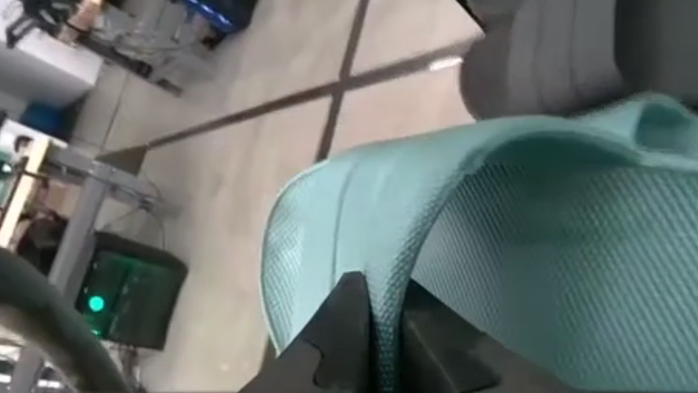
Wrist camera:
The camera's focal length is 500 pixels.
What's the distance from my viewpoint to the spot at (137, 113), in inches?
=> 179.6 in
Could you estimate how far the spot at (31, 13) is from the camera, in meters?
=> 3.120 m
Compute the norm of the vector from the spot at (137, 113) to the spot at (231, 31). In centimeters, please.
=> 175.2 cm
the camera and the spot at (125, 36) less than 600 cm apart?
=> yes
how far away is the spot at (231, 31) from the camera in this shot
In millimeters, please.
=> 3303 mm
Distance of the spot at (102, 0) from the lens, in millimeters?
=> 2884 mm
